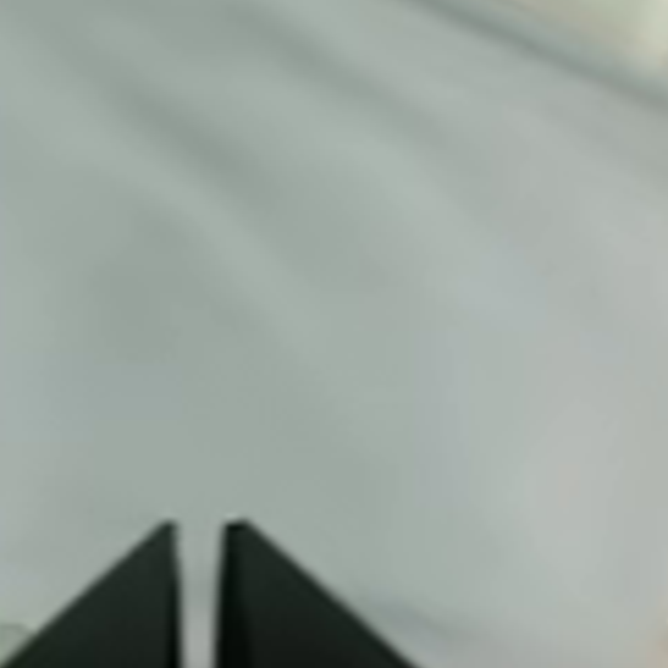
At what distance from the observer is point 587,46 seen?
0.362 metres

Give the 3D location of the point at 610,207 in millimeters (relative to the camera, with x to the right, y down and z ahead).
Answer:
(79, -37, 376)

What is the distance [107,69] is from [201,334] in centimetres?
8.1

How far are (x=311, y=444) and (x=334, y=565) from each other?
4.1cm

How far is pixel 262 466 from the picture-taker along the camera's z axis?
38.1 cm

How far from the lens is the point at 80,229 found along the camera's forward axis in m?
0.352

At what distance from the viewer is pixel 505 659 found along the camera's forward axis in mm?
414

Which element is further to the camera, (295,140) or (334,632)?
(295,140)

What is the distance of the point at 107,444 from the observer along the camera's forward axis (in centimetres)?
37.2

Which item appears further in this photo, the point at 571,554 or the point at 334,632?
the point at 571,554

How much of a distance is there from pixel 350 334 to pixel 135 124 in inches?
3.46

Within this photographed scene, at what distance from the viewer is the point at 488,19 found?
355 millimetres

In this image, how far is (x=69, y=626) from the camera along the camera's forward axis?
15.0cm

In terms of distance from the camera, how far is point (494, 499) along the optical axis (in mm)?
397

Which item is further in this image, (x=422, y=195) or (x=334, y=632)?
(x=422, y=195)

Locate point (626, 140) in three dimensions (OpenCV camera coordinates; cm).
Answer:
(8.3, -5.5, 37.2)

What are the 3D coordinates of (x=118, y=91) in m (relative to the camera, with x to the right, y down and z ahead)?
(-0.059, -0.067, 0.343)

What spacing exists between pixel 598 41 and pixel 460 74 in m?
0.039

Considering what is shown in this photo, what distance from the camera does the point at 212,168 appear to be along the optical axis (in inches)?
13.93

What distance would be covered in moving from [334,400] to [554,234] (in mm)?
80
